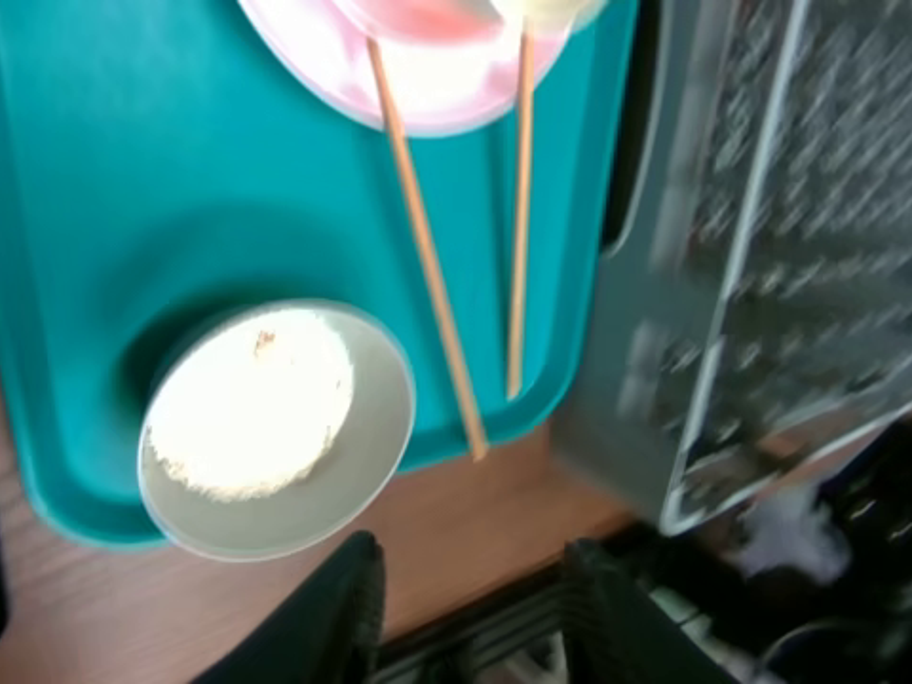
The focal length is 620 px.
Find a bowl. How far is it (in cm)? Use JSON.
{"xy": [259, 529], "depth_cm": 28.6}
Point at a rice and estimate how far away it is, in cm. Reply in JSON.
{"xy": [251, 405], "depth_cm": 28.2}
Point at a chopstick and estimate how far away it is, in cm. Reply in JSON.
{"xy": [470, 417], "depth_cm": 36.0}
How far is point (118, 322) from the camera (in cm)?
24.7
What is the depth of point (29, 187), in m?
0.21
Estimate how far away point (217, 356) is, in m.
0.27
